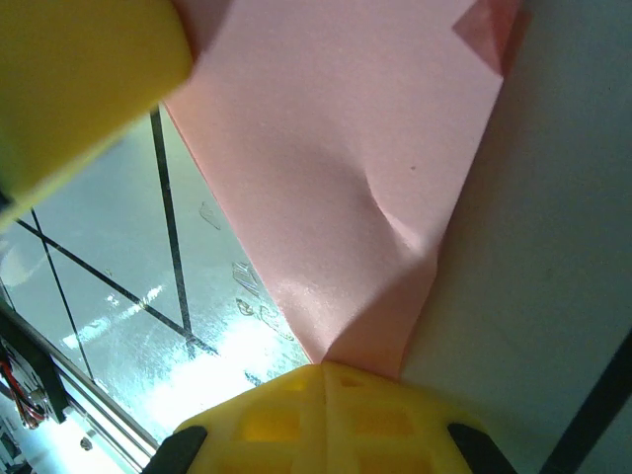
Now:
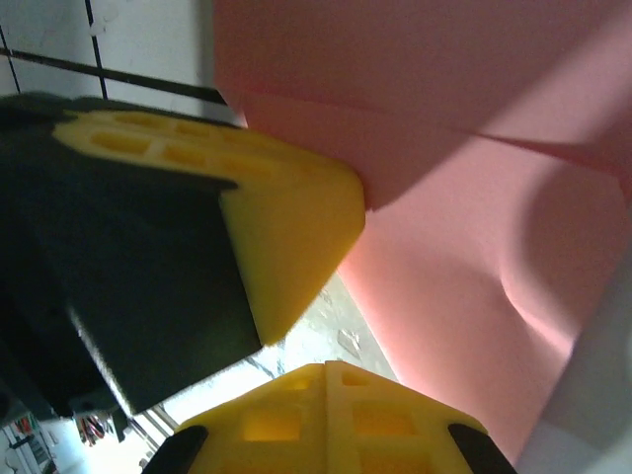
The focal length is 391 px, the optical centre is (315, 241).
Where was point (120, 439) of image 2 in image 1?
[61, 420]
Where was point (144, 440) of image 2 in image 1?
[85, 418]
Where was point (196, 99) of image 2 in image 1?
out of view
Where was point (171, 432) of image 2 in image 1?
[105, 406]
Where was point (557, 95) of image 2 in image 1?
out of view
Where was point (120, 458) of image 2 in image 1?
[69, 439]
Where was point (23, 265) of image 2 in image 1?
out of view
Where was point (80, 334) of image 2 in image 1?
out of view
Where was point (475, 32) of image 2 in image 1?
out of view
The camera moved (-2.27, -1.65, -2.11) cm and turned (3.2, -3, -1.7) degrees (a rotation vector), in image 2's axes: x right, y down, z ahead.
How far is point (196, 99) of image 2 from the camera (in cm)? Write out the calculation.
Same point in image 1: out of view, so can't triangulate
Estimated depth ≈ 12.3 cm
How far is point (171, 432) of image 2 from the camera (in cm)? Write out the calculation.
Same point in image 1: (105, 406)
Lens distortion: small
Corrected for the turn = (105, 406) rotated by (-3.2, 3, 1.7) degrees = (121, 421)
Parallax in x = 121 - 171 = -50 px
Pixels from centre = 121 - 315 = -194 px
Depth = (focal length × move right - pixels from centre × move ahead) / parallax = (391 × (-2.27) - (-194) × (-2.11)) / (-50) = (-887.57 - 409.34) / (-50) = -1296.91 / (-50) = 25.9 cm
